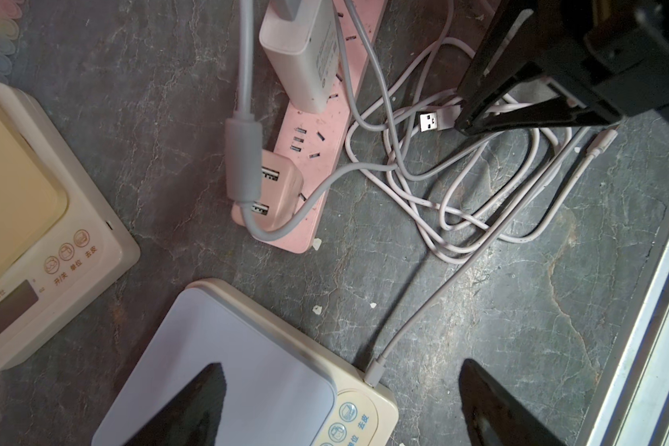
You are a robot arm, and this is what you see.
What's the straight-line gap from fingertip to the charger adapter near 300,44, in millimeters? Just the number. 139
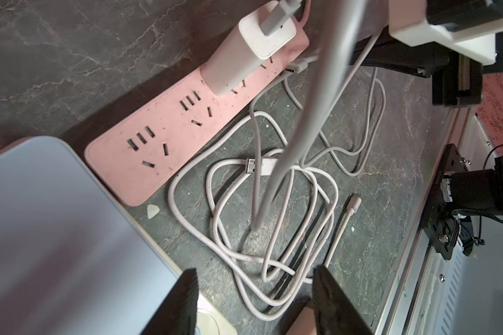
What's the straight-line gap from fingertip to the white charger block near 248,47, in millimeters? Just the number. 111
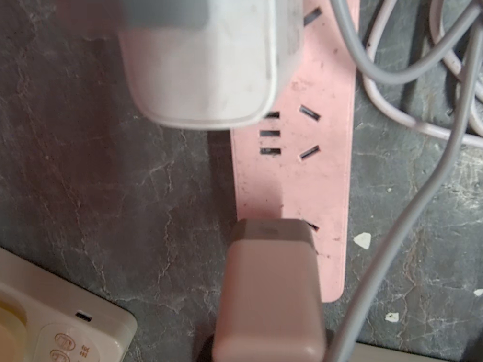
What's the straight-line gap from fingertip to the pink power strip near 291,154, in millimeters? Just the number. 60
